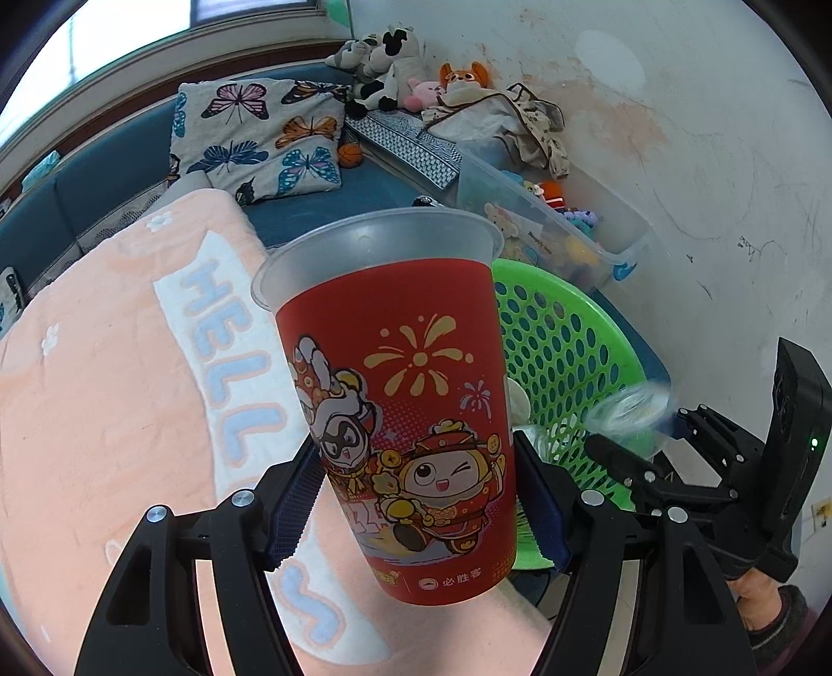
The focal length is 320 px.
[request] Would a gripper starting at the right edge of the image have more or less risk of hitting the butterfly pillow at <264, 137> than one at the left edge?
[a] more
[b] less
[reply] b
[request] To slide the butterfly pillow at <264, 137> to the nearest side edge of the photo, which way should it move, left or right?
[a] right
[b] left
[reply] b
